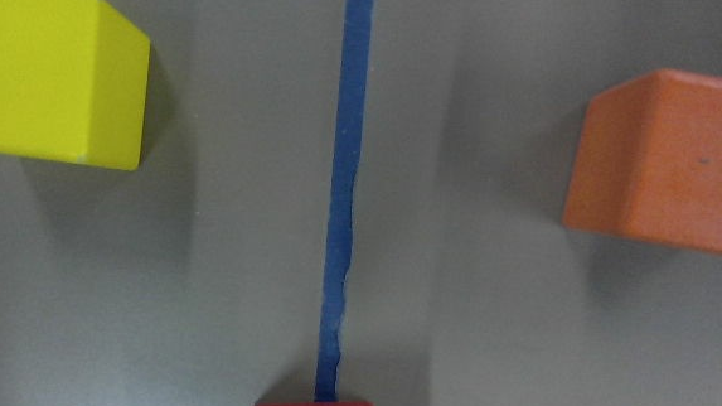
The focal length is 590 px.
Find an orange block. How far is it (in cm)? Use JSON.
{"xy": [653, 163], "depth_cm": 16.6}
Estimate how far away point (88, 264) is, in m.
0.225
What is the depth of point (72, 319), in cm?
22.9
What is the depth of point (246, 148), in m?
0.218
